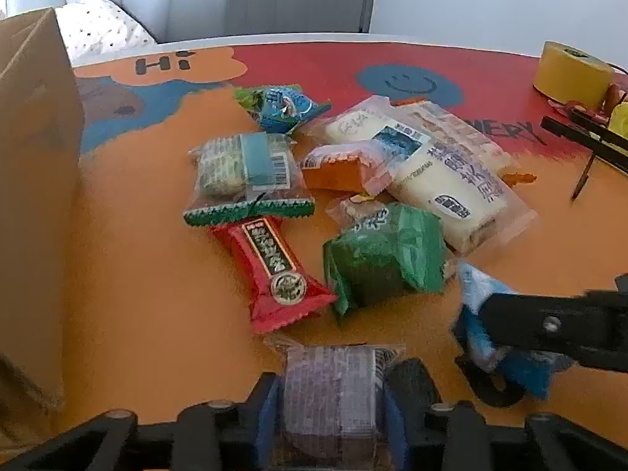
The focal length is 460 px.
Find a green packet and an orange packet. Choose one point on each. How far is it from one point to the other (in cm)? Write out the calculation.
Green packet: at (388, 252), depth ≈ 17.6 cm
Orange packet: at (344, 168), depth ≈ 22.7 cm
Gap across the image ≈ 4.7 cm
Depth gap = 22.7 - 17.6 = 5.1 cm
Straight-line distance = √(gap across the image² + depth gap²) = √(4.7² + 5.1²) = 6.9 cm
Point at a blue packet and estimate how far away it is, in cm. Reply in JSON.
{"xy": [475, 341], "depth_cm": 16.6}
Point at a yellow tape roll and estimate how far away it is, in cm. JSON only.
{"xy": [572, 71], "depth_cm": 37.6}
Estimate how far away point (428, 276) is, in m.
0.171
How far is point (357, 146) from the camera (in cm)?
22.7
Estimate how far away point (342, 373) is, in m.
0.133
